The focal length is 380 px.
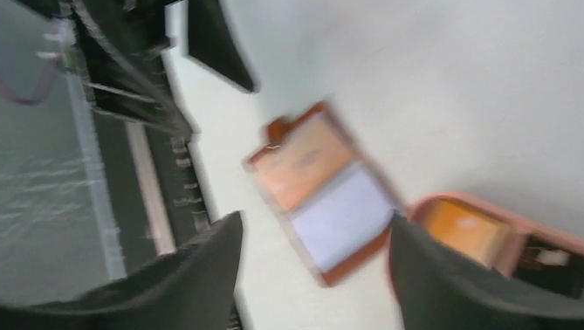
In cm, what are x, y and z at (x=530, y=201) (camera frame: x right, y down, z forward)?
(20.5, 3.1, 30.7)

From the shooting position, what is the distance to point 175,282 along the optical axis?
82 millimetres

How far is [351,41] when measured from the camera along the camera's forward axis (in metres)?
0.398

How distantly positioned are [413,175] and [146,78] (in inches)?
9.38

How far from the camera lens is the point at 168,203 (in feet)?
1.429

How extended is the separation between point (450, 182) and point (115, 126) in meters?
0.399

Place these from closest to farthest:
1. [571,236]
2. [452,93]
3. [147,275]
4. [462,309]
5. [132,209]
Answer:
[462,309] → [147,275] → [571,236] → [452,93] → [132,209]

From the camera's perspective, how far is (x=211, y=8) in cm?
30.6

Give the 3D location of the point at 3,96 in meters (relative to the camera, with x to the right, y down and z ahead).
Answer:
(-0.413, -0.098, 0.571)

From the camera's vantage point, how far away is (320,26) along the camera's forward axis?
0.415 metres

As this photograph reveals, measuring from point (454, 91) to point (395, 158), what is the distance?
0.277 ft

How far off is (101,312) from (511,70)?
37.8 cm

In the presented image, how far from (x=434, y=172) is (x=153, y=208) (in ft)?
1.018

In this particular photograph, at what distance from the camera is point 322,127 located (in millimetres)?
382

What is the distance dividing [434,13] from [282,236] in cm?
27.1

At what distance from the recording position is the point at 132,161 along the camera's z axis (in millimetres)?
465

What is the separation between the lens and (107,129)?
1.603ft

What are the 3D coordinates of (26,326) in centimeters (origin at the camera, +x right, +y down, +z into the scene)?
(-2.9, 1.7, 4.2)

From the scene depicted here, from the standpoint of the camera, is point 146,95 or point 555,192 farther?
point 555,192

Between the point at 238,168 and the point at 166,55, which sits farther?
the point at 166,55

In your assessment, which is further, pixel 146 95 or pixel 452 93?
pixel 452 93

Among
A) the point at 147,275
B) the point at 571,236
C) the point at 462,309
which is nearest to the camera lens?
the point at 462,309

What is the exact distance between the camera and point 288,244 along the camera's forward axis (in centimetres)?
37.7
